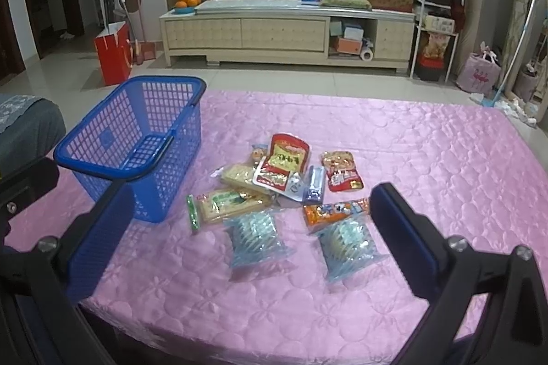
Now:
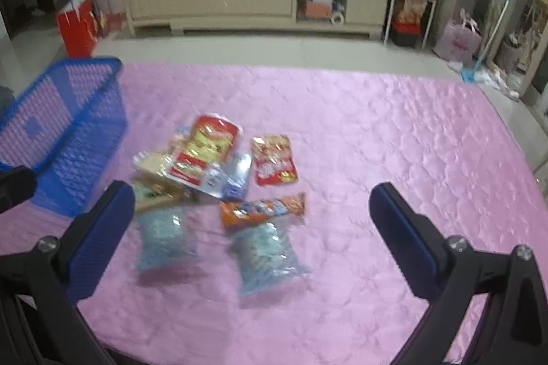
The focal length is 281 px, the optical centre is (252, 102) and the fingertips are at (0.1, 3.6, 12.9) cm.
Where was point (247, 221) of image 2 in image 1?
[329, 219]
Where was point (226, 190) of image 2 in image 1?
[309, 194]
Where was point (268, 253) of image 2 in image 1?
[354, 241]
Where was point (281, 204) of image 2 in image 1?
[357, 204]
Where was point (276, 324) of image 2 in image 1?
[361, 305]
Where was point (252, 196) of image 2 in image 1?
[327, 200]
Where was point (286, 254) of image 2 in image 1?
[368, 242]
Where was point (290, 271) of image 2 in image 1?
[371, 258]
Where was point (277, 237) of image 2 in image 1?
[360, 229]
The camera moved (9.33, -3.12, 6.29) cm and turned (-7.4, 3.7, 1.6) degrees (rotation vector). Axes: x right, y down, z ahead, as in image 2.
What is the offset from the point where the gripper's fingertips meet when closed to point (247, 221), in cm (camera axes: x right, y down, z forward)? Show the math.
Same point in image 1: (329, 219)
Lens distortion: too large to triangulate
Depth ~ 32.0 cm
Right of the camera ~ -0.5 cm
Down from the camera ~ 14.4 cm
From the fingertips = (right, down, depth) - fingertips = (-0.5, 14.4, 32.0) - (0.1, 3.6, 12.9) = (-0.6, 10.8, 19.1) cm
Between the fingers? no
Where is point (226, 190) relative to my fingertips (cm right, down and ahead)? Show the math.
Same point in image 1: (309, 194)
Lens distortion: small
Corrected for the turn = (309, 194) rotated by (7.4, -3.7, -1.6) degrees = (291, 153)
Shift in x = 291 - 226 = 65 px
Pixels from centre = 291 - 252 = 39 px
Depth = (focal length * move right - pixels from centre * move ahead) / shift = (281 * 9.33 - 39 * 6.29) / 65 = (2621.73 - 245.31) / 65 = 2376.42 / 65 = 36.6 cm
Right of the camera ~ -3.5 cm
Down from the camera ~ 11.8 cm
From the fingertips = (right, down, depth) - fingertips = (-3.5, 11.8, 36.6) - (0.1, 3.6, 12.9) = (-3.6, 8.2, 23.7) cm
Between the fingers? no
